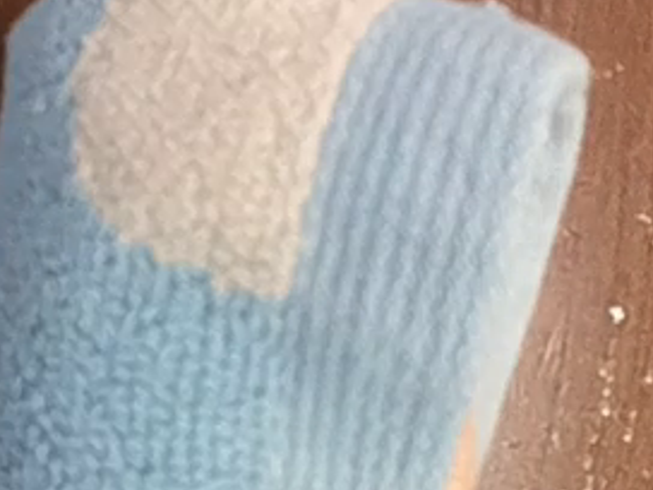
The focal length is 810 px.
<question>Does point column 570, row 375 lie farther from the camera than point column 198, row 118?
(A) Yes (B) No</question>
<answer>(A) Yes</answer>
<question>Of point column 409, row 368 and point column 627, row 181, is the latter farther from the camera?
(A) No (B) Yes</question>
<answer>(B) Yes</answer>
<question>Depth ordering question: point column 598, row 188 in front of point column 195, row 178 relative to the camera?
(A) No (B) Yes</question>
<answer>(A) No</answer>
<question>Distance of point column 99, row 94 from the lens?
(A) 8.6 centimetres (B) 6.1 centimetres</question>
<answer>(B) 6.1 centimetres</answer>
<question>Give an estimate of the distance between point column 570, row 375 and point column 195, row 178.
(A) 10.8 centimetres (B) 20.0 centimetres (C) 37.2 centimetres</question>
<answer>(A) 10.8 centimetres</answer>
